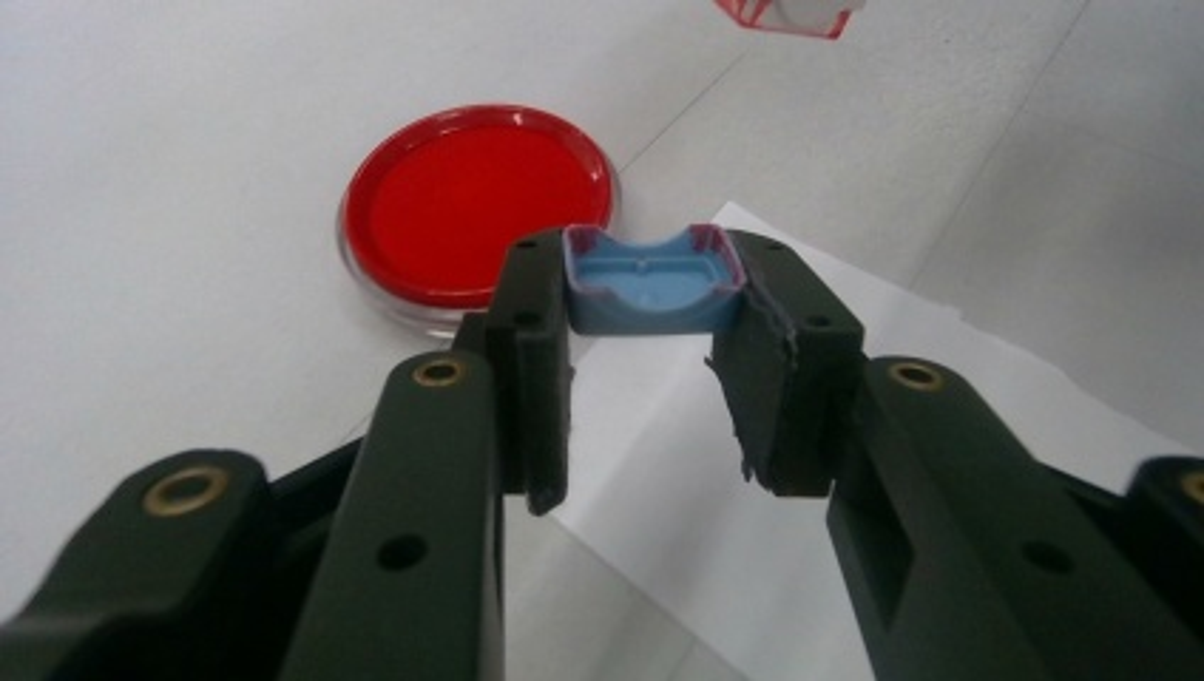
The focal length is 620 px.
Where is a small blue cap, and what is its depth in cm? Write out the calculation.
Position in the image: (648, 279)
Edges: (569, 279), (742, 279)
Apparent size = 742 - 569 = 173 px
True size ≈ 2.3 cm
Depth = focal length * true size / apparent size = 620 * 2.3 / 173 = 8.2 cm
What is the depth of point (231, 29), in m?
0.248
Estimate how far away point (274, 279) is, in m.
0.178
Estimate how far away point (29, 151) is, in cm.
21.1
